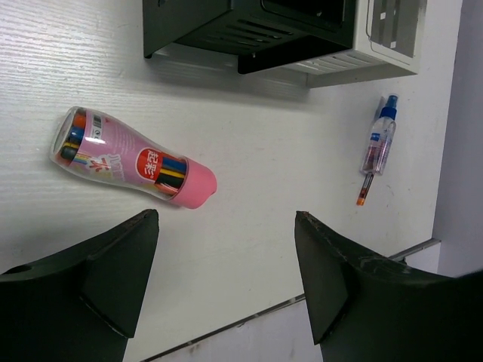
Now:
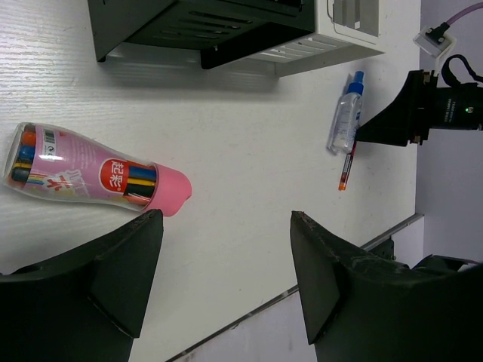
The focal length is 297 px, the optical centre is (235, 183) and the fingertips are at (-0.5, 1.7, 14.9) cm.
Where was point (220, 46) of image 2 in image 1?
[258, 53]
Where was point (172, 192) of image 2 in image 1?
[198, 186]
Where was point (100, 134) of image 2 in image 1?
[138, 125]
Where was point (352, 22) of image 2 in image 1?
[388, 41]
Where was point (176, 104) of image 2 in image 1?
[210, 104]
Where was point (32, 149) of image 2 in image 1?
[81, 131]
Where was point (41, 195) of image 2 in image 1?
[82, 174]
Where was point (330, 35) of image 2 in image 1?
[366, 53]
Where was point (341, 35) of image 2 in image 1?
[377, 53]
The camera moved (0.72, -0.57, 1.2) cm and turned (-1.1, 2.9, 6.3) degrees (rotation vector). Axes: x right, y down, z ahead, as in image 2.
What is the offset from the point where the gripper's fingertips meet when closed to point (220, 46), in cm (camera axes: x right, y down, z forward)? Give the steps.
Match in image 1: (258, 53)
Lens distortion: small
With the camera's turn undone = (258, 53) rotated by (1.1, -2.9, -6.3) degrees = (228, 45)
Disparity in x = 228 - 220 = 8 px, too small to triangulate
Estimated depth ≈ 26.9 cm
Right of the camera = (x - centre x) · depth / focal length = (220 - 235) · 26.9 / 297 = -1.4 cm
Down from the camera = (y - centre y) · depth / focal length = (46 - 183) · 26.9 / 297 = -12.4 cm
Offset = (right, down, depth) - fingertips = (-1.4, -12.4, 26.9) - (-0.5, 1.7, 14.9) = (-0.9, -14.1, 12.0) cm
Is that point where the fingertips would close? no
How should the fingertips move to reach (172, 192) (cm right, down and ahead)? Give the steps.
Match in image 1: (198, 186)
Lens distortion: small
With the camera's turn undone = (198, 186) rotated by (1.1, -2.9, -6.3) degrees = (183, 185)
Disparity in x = 183 - 172 = 11 px
Pixels from centre = 183 - 235 = -52 px
Depth = (focal length · move right - pixels from centre · move ahead) / disparity = (297 · 0.72 - (-52) · 1.2) / 11 = (213.84 - (-62.4)) / 11 = 276.24 / 11 = 25.1 cm
Right of the camera = (x - centre x) · depth / focal length = (172 - 235) · 25.1 / 297 = -5.3 cm
Down from the camera = (y - centre y) · depth / focal length = (192 - 183) · 25.1 / 297 = 0.8 cm
Offset = (right, down, depth) - fingertips = (-5.3, 0.8, 25.1) - (-0.5, 1.7, 14.9) = (-4.8, -0.9, 10.2) cm
Is that point where the fingertips would close? no
